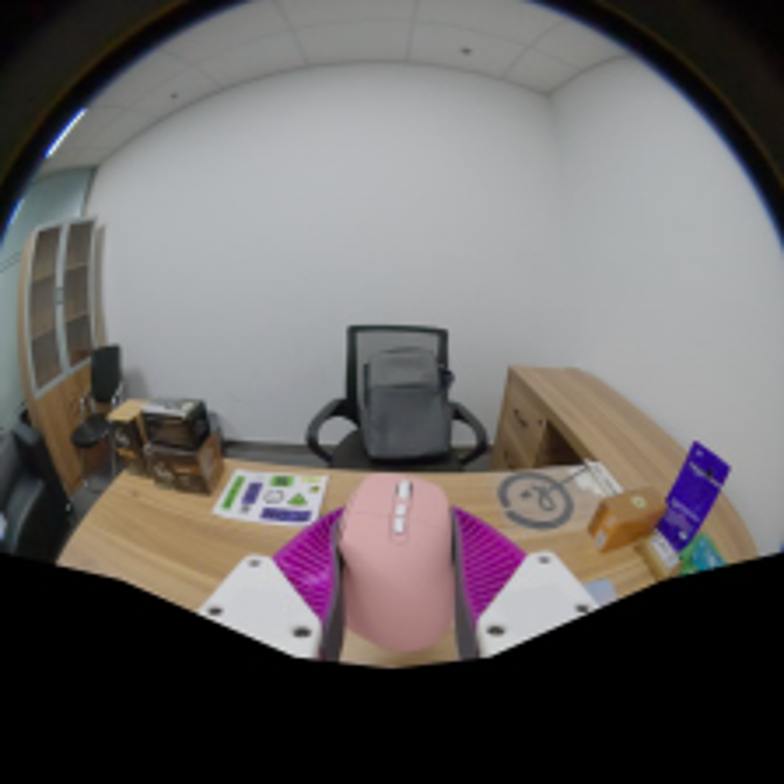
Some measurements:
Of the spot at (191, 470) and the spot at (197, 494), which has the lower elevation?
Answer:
It's the spot at (197, 494).
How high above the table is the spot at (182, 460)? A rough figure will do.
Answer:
It's 79 millimetres up.
